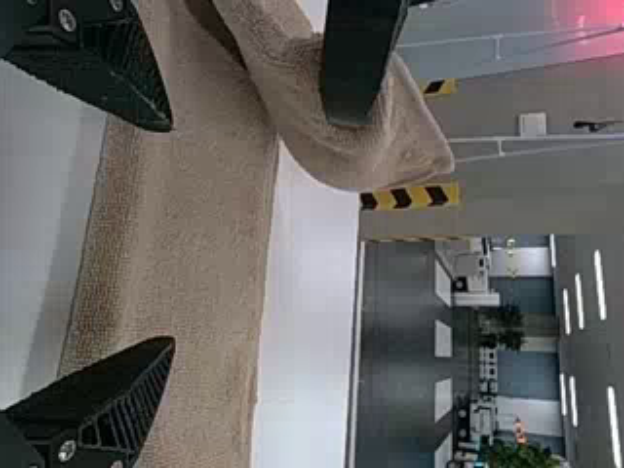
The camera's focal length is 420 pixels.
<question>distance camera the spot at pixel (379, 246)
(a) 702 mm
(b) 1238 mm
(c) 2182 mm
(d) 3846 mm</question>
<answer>d</answer>
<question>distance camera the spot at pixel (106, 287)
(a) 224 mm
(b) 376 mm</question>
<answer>a</answer>
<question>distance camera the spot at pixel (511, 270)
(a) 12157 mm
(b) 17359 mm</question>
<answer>a</answer>
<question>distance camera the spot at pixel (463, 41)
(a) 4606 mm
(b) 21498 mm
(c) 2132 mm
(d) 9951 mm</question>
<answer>c</answer>
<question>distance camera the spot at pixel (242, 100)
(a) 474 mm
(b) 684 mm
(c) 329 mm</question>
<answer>c</answer>
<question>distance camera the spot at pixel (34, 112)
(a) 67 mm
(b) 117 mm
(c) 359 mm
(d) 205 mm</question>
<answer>d</answer>
